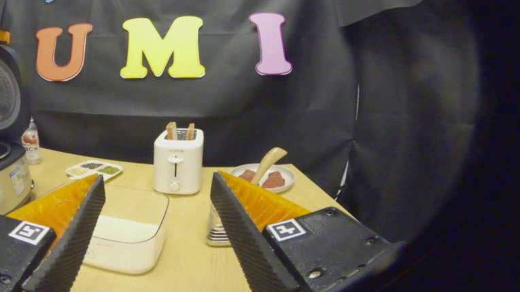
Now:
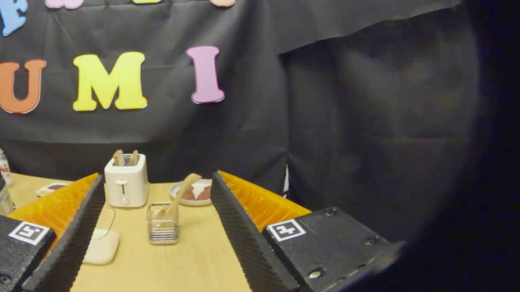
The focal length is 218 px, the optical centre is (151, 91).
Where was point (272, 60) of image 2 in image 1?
[337, 36]
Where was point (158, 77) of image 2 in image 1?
[218, 44]
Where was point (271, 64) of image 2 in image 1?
[336, 40]
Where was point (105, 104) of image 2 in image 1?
[157, 72]
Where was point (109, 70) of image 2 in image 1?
[162, 35]
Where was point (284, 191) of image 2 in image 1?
[341, 185]
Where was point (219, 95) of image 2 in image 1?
[286, 67]
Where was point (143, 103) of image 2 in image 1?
[200, 72]
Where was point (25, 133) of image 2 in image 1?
[64, 103]
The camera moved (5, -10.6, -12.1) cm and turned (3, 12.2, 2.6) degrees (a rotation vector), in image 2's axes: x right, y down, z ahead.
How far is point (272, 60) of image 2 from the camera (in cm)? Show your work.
Match in image 1: (337, 36)
Lens distortion: too large to triangulate
Depth by eye ≈ 96.1 cm
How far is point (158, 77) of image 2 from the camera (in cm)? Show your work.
Match in image 1: (218, 44)
Lens distortion: too large to triangulate
Depth by eye ≈ 100.2 cm
